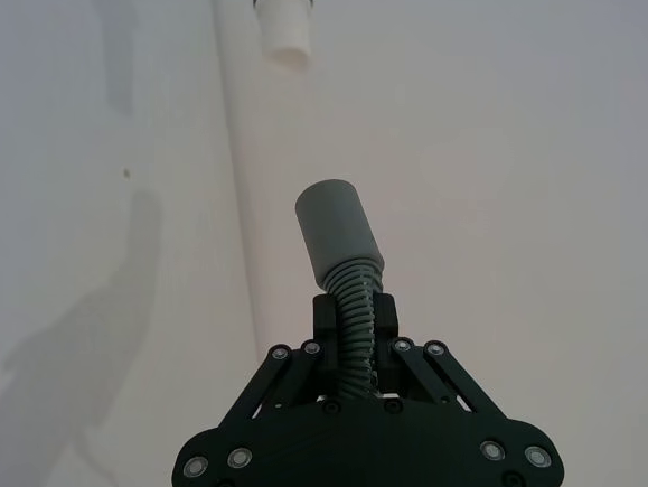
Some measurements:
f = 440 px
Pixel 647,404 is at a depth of 387 mm.
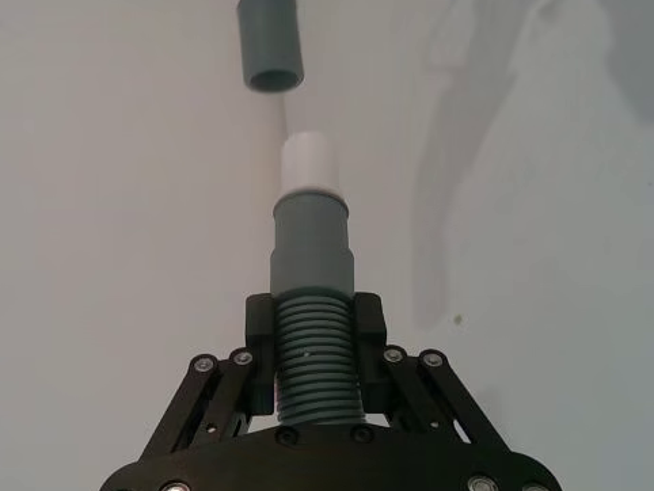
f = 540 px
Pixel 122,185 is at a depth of 497 mm.
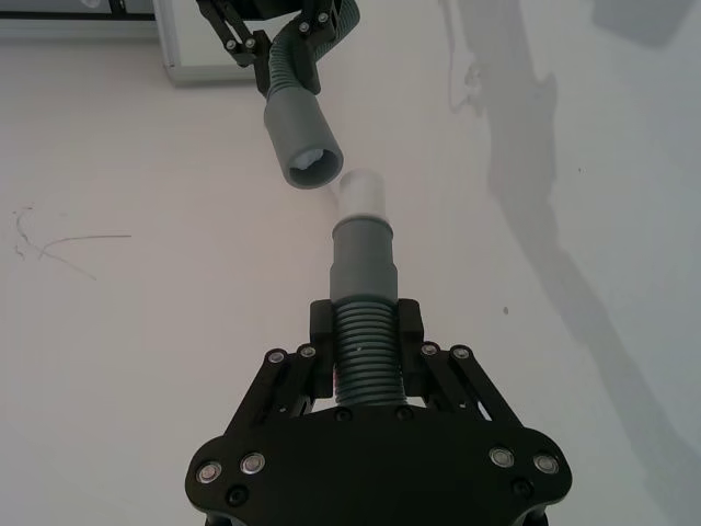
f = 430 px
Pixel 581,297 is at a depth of 234 mm.
